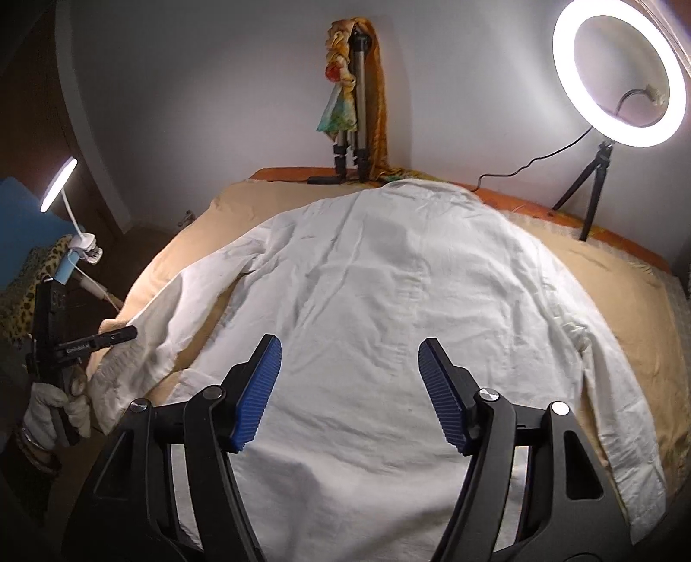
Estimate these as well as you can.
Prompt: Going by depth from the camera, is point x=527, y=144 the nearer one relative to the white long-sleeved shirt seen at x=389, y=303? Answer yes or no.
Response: no

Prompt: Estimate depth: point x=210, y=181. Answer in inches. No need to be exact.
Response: 30in

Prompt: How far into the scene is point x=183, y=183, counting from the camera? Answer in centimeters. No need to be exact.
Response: 81cm

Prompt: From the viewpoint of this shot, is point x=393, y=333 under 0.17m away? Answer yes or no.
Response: no

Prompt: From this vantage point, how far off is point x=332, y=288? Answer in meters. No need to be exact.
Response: 0.32m

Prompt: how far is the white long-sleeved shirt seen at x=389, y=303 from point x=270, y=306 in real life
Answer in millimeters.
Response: 139mm

